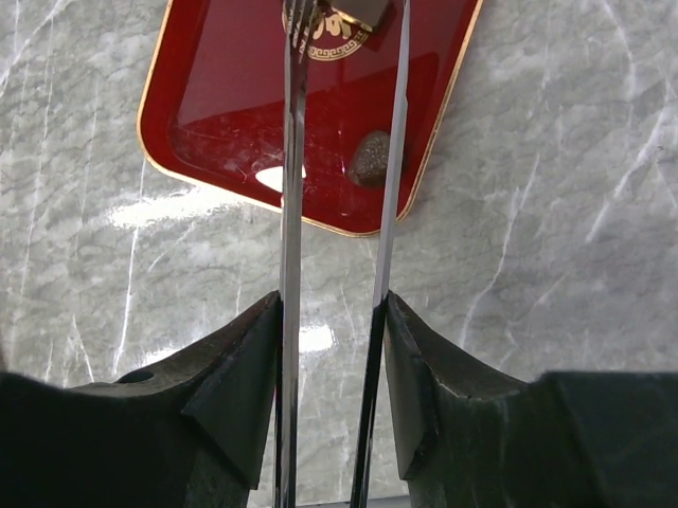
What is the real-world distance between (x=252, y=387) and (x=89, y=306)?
0.23 meters

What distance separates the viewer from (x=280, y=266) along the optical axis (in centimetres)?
26.0

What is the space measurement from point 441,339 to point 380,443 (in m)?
0.19

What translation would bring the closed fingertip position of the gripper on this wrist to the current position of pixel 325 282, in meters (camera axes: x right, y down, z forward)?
(-0.008, 0.000, 0.108)

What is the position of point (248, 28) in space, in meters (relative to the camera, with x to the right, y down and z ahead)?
(-0.059, -0.135, 0.249)

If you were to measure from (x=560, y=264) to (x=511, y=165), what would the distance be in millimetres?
64

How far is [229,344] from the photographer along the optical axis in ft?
0.31

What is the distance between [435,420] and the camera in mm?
61

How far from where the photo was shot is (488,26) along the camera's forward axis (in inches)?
9.21

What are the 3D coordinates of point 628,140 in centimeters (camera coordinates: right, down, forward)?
(15.7, -6.2, 23.0)

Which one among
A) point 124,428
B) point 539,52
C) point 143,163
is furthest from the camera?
point 143,163

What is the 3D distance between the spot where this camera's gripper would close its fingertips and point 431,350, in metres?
0.06

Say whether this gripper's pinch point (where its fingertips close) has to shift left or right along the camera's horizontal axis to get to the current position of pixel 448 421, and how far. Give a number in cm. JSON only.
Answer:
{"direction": "right", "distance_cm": 1.9}

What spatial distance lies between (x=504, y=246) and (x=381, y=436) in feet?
0.46

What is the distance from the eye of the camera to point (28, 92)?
0.27m

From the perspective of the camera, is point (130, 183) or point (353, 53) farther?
point (130, 183)

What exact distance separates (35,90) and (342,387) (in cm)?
27.9

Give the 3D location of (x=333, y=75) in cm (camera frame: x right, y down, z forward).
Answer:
(-0.8, -10.4, 24.5)

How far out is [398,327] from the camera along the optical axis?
4.28 inches

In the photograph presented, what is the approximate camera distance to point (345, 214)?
9.83 inches

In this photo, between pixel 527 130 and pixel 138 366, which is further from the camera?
pixel 138 366

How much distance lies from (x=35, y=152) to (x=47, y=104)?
1.30 inches

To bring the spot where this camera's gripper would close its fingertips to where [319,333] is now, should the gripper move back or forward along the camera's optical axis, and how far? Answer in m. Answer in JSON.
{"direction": "forward", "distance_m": 0.111}

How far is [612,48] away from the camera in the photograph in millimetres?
227

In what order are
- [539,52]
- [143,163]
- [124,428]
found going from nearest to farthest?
[124,428]
[539,52]
[143,163]

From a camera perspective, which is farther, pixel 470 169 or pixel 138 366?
pixel 138 366

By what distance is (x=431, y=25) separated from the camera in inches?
9.28
